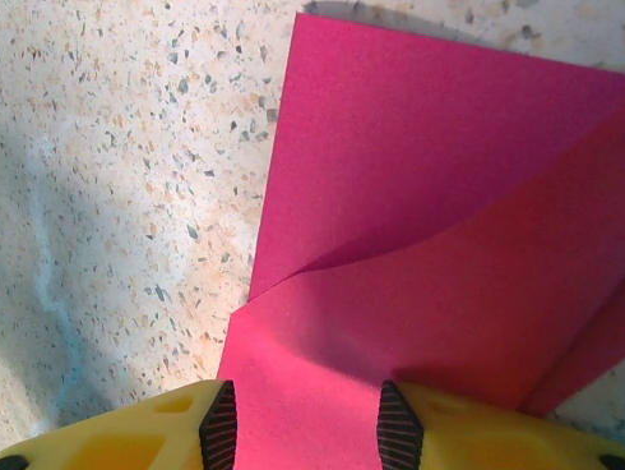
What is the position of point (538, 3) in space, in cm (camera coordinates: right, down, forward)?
(3.0, -3.0, 6.4)

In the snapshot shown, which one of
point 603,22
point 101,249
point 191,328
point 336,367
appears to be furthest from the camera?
point 101,249

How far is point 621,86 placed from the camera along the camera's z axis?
0.060 metres

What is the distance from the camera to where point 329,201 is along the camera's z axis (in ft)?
0.296

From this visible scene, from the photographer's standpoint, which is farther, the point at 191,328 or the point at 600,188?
the point at 191,328

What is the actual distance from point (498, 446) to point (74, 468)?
5.6cm

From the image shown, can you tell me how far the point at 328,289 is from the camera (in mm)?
93

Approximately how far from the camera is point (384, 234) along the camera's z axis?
0.084 meters

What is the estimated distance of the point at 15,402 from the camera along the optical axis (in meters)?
0.254

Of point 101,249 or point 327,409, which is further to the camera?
point 101,249

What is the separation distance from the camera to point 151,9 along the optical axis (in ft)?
0.379

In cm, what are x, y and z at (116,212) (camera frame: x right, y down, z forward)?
(-5.8, -0.7, 14.6)

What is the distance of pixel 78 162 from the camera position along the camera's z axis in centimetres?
15.5

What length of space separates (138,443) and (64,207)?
12.2 centimetres

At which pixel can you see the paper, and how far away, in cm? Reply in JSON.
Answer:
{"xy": [441, 189], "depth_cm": 7.6}

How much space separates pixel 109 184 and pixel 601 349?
0.425 ft

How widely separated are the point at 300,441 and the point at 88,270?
99 mm

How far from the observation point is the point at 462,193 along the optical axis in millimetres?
74
